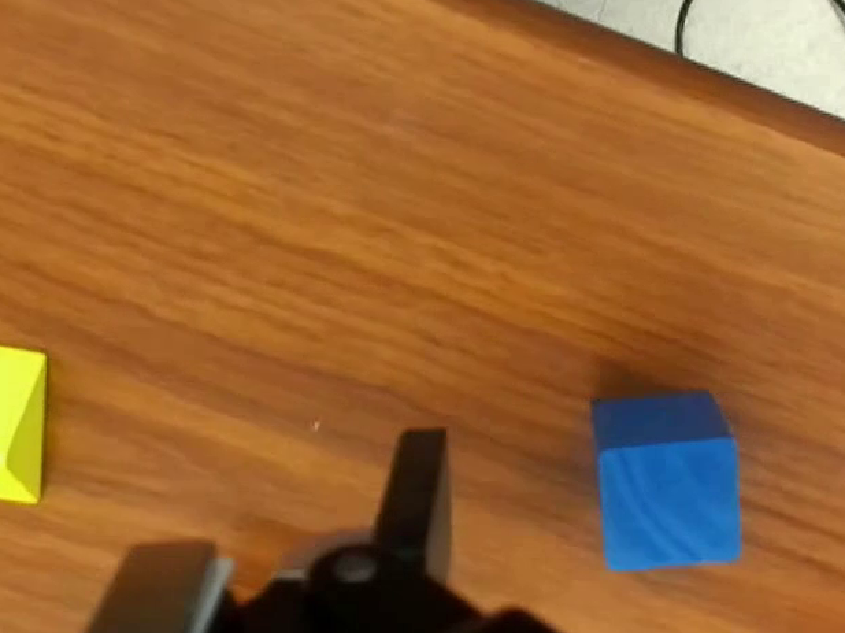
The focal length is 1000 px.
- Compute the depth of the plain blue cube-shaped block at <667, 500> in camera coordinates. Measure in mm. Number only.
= 211
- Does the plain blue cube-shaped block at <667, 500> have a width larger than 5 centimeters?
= no
